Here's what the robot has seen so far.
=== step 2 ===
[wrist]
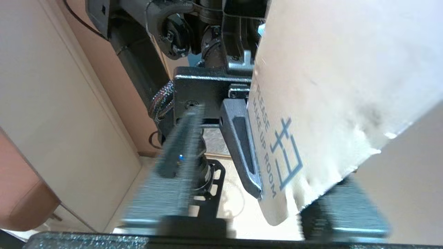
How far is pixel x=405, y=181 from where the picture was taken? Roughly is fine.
61 centimetres
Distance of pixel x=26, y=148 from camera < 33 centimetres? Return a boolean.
false
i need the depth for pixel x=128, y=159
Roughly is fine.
123 centimetres
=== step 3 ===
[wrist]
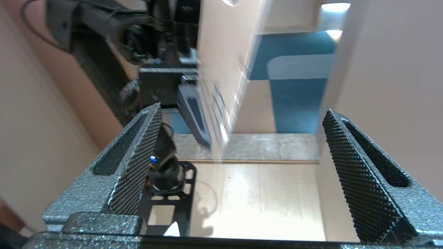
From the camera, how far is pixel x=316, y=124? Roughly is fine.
146 centimetres
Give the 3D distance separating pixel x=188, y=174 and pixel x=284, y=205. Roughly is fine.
66 centimetres
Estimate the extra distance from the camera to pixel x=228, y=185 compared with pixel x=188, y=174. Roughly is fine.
59 centimetres
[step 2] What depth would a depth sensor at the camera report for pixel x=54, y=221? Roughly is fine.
90 centimetres
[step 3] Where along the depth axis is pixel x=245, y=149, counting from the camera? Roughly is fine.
143 centimetres
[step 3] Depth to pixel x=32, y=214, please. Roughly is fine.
86 centimetres
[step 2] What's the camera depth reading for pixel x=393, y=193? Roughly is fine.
67 centimetres
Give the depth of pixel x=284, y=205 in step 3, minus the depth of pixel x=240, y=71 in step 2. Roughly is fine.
91 centimetres
